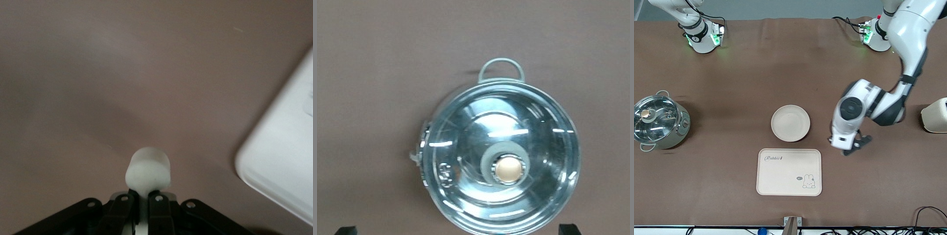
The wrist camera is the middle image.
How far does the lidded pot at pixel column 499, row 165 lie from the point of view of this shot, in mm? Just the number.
473
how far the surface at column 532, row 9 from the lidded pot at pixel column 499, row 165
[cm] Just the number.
32.1
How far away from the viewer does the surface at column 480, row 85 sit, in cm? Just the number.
52.2
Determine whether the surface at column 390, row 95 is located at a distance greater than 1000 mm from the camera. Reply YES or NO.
NO
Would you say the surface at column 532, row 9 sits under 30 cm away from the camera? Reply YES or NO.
NO
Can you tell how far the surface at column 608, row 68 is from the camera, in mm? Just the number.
650
